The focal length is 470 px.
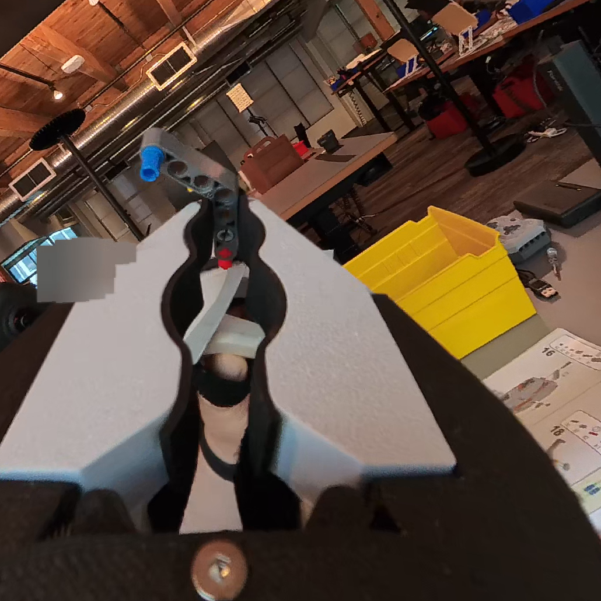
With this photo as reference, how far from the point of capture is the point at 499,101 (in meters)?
3.773

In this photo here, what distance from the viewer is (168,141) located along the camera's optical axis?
0.387 ft

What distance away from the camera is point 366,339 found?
8.9cm

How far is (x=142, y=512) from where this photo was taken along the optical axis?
0.084 metres

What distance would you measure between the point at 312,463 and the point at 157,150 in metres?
0.085

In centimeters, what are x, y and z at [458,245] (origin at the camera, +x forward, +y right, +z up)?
(67.4, 20.4, 8.3)

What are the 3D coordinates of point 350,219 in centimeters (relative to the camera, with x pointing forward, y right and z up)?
(420.6, 39.4, 75.9)

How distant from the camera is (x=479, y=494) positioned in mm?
69

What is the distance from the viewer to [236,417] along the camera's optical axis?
238 mm

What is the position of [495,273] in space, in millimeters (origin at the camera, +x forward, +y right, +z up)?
(518, 192, 34)

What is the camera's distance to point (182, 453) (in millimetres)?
77

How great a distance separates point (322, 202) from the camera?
70.62 inches

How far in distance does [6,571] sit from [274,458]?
1.51 inches

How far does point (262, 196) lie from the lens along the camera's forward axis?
2905 millimetres
